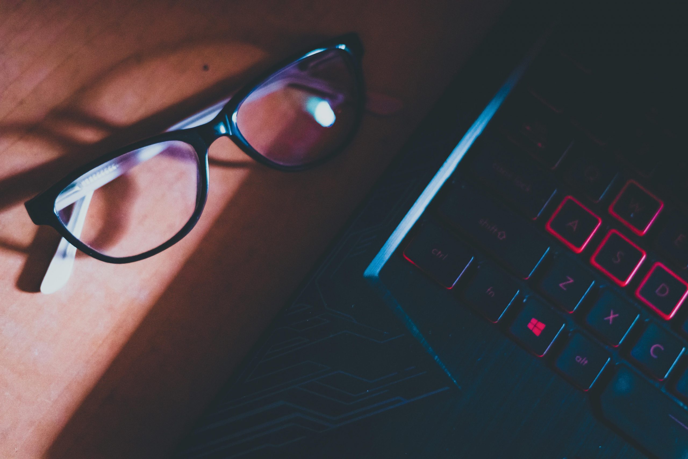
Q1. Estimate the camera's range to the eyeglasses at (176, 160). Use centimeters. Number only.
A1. 16.8

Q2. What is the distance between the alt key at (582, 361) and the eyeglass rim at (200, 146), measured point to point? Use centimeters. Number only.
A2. 14.9

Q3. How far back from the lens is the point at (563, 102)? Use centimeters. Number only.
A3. 15.4

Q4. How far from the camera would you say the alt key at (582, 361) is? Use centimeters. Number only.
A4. 15.4

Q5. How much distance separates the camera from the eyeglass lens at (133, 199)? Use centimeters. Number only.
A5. 16.7

